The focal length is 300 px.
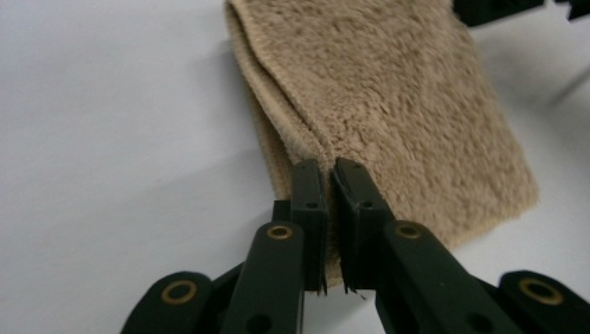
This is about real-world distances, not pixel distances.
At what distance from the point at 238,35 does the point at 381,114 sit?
0.077m

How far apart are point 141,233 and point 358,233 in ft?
0.393

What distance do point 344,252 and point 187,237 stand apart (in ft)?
0.326

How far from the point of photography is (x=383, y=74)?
0.152m

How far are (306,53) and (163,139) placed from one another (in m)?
0.092

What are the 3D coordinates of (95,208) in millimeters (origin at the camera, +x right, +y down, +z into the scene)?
(-99, 20, 148)

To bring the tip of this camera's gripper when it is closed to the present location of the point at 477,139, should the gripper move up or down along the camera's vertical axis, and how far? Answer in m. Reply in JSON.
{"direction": "up", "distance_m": 0.022}

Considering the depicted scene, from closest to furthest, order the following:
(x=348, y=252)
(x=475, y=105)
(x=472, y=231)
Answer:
(x=348, y=252)
(x=472, y=231)
(x=475, y=105)

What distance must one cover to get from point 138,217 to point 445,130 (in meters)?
0.160

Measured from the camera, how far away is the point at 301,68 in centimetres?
14.0

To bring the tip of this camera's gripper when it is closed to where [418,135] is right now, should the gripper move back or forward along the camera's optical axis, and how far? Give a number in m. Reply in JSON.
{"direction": "forward", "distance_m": 0.026}

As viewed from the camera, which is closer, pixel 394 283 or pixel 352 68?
pixel 394 283

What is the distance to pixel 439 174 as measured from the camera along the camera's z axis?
0.136 meters

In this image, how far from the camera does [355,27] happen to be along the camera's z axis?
15.6cm

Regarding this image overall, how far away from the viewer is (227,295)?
2.49 inches

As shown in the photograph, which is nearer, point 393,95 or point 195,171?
point 393,95

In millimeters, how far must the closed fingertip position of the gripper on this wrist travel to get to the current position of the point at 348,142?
22

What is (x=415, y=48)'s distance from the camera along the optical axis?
0.163 metres

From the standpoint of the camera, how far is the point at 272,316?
0.047m

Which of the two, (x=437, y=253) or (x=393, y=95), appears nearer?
(x=437, y=253)

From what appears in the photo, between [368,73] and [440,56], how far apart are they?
1.95 inches

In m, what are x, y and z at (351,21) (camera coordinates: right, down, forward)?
(0.029, -0.075, 0.156)

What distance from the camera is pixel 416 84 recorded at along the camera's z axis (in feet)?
0.510

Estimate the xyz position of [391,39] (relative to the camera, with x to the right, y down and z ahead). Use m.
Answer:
(0.052, -0.069, 0.162)

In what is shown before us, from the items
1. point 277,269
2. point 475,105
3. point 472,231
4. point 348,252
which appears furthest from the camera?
point 475,105

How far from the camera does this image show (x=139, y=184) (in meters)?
0.158

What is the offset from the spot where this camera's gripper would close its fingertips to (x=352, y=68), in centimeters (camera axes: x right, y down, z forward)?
(1.8, -5.6, 3.4)
